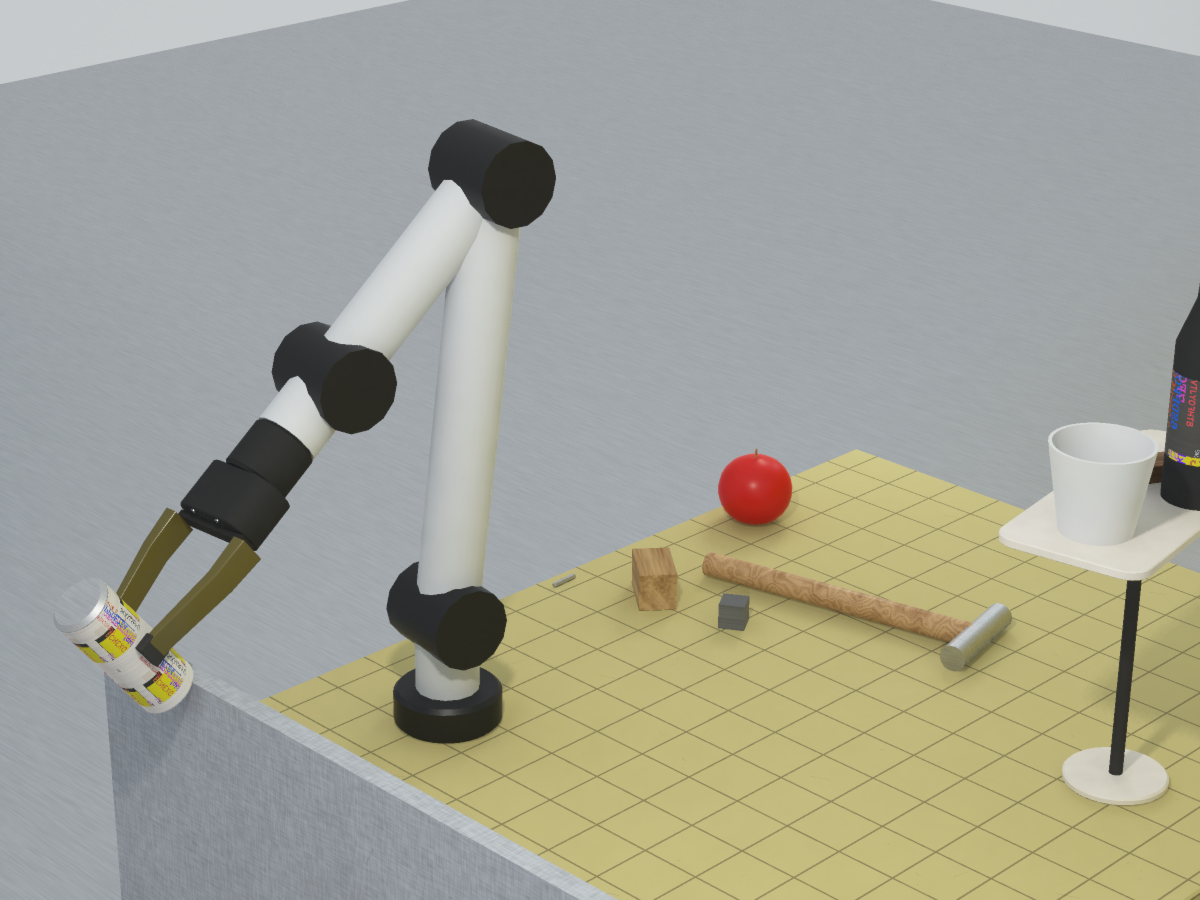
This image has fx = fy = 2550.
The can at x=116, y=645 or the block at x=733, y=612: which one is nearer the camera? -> the can
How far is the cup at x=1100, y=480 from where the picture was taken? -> about 6.7 ft
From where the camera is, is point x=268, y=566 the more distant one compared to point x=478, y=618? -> yep
